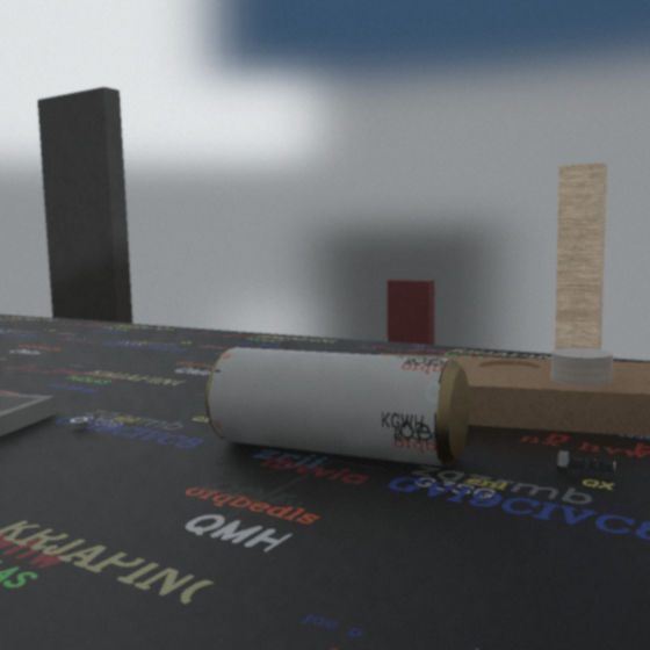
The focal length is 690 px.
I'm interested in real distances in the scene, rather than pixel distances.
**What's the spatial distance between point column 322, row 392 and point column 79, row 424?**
roughly 17 centimetres

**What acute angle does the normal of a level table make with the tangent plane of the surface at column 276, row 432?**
roughly 28°

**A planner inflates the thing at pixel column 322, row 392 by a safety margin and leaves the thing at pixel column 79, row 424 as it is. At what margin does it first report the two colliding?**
roughly 10 centimetres

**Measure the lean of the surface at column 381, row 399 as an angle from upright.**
roughly 22°

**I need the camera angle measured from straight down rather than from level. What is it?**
roughly 83°

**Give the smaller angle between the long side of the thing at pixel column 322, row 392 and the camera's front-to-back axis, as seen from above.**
roughly 66°

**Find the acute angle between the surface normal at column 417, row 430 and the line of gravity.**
roughly 84°

